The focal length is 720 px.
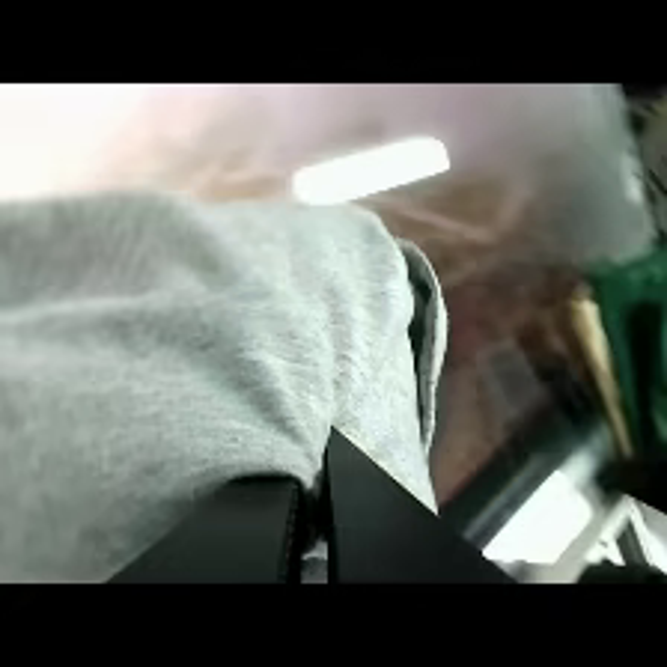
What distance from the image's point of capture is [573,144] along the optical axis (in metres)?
1.002

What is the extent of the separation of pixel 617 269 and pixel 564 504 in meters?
0.302

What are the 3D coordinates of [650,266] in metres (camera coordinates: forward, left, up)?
(0.912, -0.433, 0.100)

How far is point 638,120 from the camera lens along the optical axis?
8.895 feet

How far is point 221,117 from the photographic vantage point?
60.5 centimetres

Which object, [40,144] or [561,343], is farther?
[561,343]

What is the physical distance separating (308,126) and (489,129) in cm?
31.0

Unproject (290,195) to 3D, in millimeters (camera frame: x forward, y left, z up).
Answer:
(645, 19, 135)

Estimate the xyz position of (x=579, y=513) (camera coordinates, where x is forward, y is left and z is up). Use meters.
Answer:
(0.868, -0.326, -0.206)

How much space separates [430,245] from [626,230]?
1.548 ft

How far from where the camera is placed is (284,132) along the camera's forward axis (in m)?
0.650

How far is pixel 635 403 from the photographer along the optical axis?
36.01 inches

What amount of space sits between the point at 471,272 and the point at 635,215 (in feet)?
1.476

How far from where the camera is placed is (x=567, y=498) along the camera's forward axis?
33.59 inches

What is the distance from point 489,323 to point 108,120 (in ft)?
1.576

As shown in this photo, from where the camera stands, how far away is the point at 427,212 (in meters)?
0.770

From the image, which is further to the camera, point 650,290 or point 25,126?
point 650,290

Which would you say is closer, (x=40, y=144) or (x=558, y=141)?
(x=40, y=144)

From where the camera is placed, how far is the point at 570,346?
931mm

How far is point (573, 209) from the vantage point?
0.985 metres

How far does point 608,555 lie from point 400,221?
475 mm
